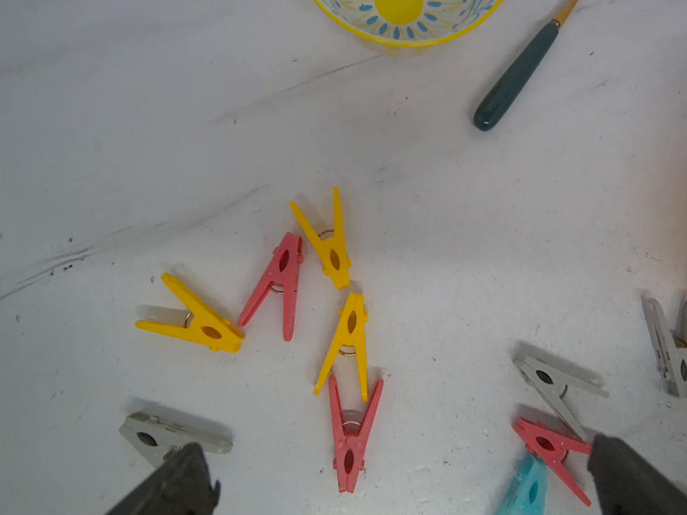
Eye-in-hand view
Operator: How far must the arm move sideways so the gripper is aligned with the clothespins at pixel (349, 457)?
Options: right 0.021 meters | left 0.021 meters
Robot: left 0.021 meters
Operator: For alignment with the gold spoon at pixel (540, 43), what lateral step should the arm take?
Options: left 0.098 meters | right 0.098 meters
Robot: right 0.098 meters
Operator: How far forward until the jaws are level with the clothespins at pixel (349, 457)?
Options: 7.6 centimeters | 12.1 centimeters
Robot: 7.6 centimeters
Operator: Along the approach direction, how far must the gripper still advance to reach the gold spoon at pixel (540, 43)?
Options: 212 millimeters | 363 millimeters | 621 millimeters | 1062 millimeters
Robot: 212 millimeters
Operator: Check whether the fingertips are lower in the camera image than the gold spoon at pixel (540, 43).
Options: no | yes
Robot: yes
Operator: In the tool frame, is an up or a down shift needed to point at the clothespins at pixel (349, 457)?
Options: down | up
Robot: down
